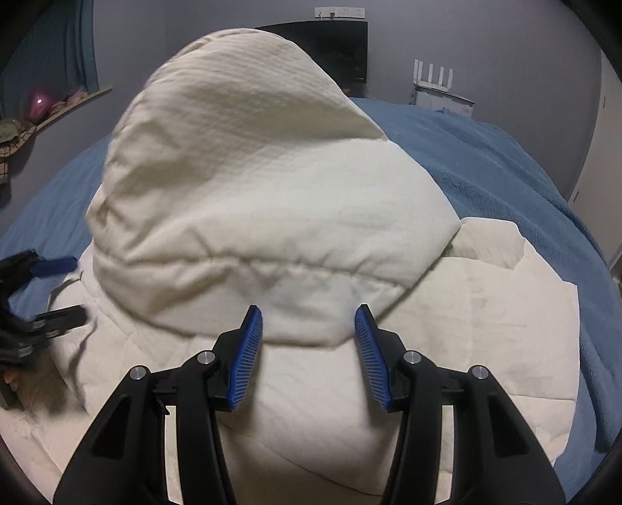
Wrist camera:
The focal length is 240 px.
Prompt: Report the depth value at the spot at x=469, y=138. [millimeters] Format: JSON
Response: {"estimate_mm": 422}

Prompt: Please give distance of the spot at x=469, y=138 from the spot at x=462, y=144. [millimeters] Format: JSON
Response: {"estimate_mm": 69}

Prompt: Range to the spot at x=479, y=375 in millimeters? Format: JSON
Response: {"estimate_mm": 61}

